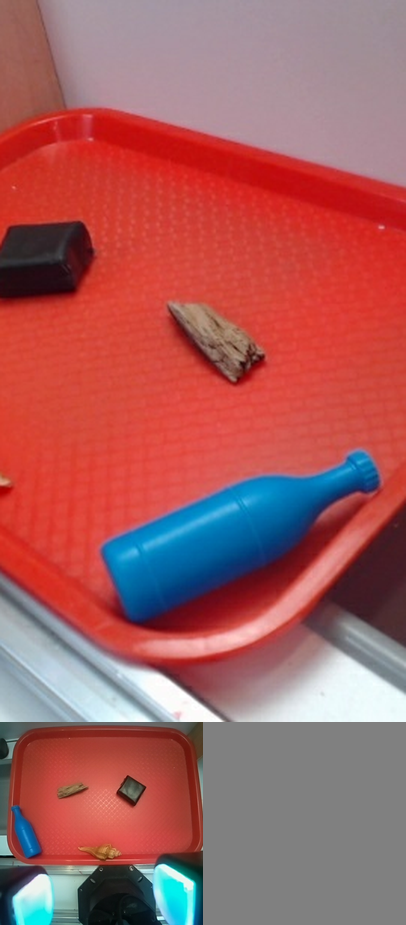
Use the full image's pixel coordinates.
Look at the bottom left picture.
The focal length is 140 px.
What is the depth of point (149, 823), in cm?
31.2
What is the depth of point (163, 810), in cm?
31.6
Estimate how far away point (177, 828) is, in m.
0.312
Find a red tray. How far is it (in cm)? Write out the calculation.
Location: (102, 747)
Edge pixels: (9, 795), (200, 795)
Apparent size = 200 - 9 = 191 px
Physical size: about 43.2 cm
Depth = focal length * physical size / apparent size = 140 * 43.2 / 191 = 31.7 cm
